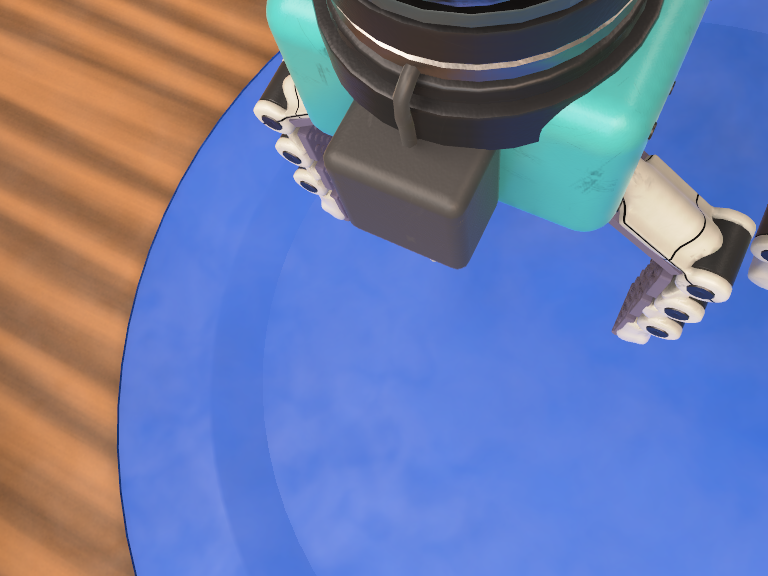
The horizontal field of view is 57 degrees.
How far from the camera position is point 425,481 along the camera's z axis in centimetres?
35.1

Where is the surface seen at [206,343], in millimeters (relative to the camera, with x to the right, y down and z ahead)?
(-100, 31, 398)

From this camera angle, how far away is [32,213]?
0.445 metres

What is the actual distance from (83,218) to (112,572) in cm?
20.9

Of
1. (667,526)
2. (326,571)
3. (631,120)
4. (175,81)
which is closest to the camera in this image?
(631,120)

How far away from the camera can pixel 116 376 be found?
0.406 meters

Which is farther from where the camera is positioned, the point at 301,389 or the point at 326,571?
the point at 301,389

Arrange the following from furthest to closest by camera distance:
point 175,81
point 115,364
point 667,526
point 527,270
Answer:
point 175,81 → point 115,364 → point 527,270 → point 667,526

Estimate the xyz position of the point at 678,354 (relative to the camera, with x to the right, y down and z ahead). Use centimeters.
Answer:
(14.1, 3.2, 33.9)

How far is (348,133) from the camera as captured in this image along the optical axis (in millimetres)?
143

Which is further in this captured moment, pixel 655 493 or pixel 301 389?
pixel 301 389

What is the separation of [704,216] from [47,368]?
0.365 m

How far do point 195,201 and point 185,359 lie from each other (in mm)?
98

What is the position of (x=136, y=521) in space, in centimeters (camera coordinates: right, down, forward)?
(-13.0, 12.3, 37.2)

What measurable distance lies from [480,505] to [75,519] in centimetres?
21.9

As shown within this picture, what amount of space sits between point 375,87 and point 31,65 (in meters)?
0.436

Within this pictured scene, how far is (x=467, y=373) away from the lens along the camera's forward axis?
14.30 inches

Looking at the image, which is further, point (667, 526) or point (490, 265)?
point (490, 265)

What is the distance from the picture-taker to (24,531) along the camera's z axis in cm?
38.5

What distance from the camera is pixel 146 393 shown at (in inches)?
15.56

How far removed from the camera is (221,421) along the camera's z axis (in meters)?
0.382

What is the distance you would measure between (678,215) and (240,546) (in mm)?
271

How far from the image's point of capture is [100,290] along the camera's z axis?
42.3 centimetres
